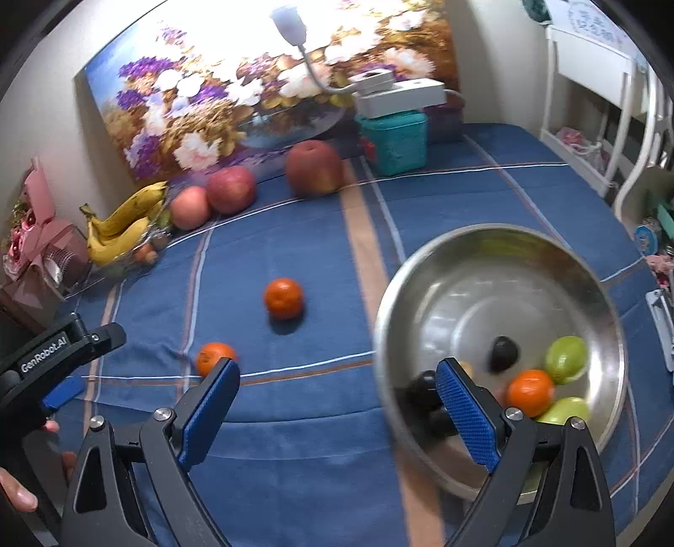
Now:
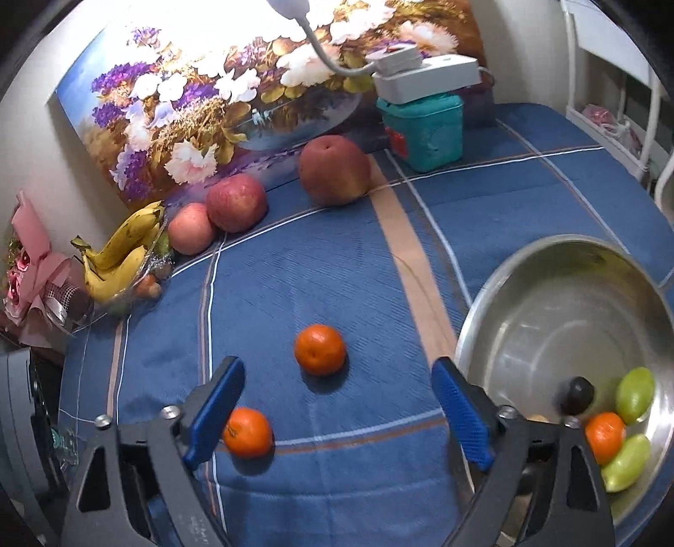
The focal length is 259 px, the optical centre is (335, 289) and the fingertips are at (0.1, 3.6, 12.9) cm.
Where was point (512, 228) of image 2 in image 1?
[455, 220]
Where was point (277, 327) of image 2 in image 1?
[253, 286]
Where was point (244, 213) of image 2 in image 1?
[237, 198]
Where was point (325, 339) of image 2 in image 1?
[288, 287]
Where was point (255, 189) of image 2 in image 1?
[248, 179]
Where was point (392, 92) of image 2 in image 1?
[366, 108]
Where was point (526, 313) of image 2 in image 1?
[454, 284]
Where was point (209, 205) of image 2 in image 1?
[209, 189]
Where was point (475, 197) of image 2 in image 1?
[427, 196]
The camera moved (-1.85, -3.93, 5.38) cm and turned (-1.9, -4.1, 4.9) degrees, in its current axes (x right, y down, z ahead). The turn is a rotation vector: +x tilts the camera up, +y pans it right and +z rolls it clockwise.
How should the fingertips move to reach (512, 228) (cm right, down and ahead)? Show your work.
Match in image 1: (455, 220)
Lens distortion: too large to triangulate
Estimated depth ≈ 18.9 cm
Right of the camera ≈ 15.9 cm
Down from the camera ≈ -5.5 cm
From the fingertips = (right, down, depth) − fingertips = (15.9, -5.5, 18.9) − (0.1, 3.6, 12.9) = (15.8, -9.1, 6.0) cm
Would the fingertips close on that exact spot? no
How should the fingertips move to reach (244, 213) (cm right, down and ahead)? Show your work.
Match in image 1: (237, 198)
Lens distortion: too large to triangulate
Estimated depth ≈ 27.9 cm
Right of the camera ≈ -10.7 cm
Down from the camera ≈ -8.9 cm
From the fingertips = (right, down, depth) − fingertips = (-10.7, -8.9, 27.9) − (0.1, 3.6, 12.9) = (-10.8, -12.5, 15.0) cm
Would the fingertips close on that exact spot? no
